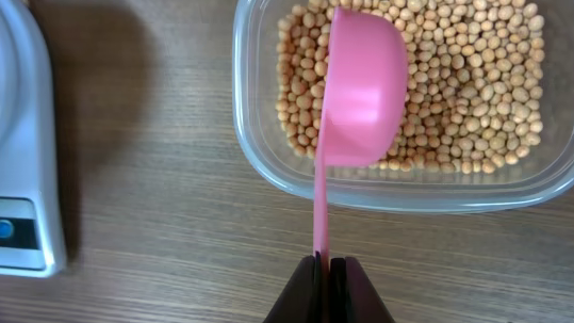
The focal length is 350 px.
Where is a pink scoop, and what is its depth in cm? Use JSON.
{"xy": [366, 84], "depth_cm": 11.5}
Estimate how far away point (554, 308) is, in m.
0.217
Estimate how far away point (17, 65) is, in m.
0.223
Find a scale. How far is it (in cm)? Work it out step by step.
Location: (30, 255)
Edge pixels: (29, 13), (29, 276)
Size in the image = 276 − 13 = 263 px
True size ≈ 18.6 cm
Distance from the camera = focal length × true size / size in the image = 350 × 18.6 / 263 = 24.8 cm
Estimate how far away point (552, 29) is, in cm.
16.2
